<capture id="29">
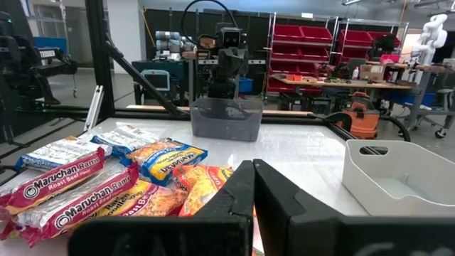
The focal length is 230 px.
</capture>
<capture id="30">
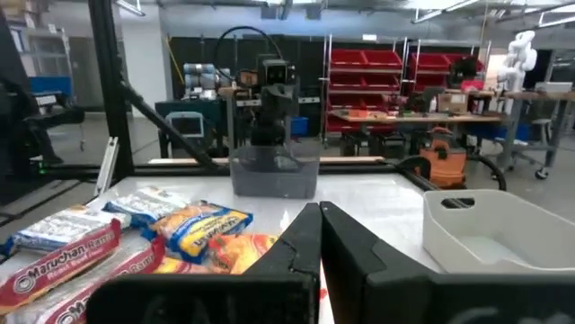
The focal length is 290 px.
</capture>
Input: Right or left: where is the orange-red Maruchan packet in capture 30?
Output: Left
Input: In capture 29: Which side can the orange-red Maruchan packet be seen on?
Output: Left
